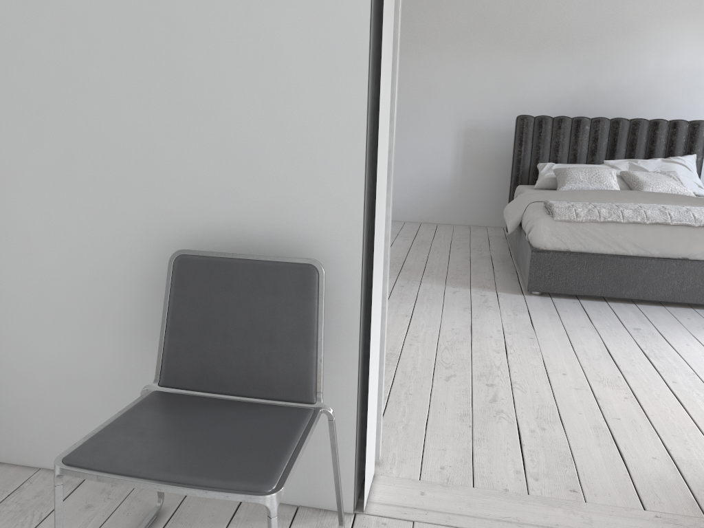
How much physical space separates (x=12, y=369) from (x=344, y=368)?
1.07m

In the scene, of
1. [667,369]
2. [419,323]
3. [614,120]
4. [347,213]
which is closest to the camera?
[347,213]

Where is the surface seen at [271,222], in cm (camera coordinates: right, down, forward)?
(-22, -11, 165)

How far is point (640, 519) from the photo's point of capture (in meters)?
1.82

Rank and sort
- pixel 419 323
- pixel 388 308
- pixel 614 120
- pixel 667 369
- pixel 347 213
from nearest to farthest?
pixel 347 213, pixel 667 369, pixel 419 323, pixel 388 308, pixel 614 120

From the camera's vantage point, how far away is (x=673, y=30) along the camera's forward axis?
575 centimetres

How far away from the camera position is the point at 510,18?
5980 mm

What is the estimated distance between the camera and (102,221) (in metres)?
1.74

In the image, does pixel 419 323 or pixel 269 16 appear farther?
pixel 419 323

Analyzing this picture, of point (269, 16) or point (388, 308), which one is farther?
point (388, 308)

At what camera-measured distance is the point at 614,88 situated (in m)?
5.95

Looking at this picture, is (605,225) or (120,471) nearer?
(120,471)

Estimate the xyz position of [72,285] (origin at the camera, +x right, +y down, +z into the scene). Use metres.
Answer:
(-0.83, 0.07, 1.81)

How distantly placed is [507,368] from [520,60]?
415 centimetres

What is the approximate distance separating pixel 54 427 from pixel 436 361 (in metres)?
1.68

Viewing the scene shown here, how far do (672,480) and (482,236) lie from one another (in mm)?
4056

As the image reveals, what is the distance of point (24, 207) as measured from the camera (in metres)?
1.78

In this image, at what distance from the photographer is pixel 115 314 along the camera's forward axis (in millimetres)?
1804

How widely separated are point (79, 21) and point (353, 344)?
3.71 ft

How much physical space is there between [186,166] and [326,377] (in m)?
0.70

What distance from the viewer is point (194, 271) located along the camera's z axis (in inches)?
62.4

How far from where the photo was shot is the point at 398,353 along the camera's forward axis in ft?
9.90

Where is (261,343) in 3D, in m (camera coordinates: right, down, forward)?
(-0.23, 0.21, 1.55)
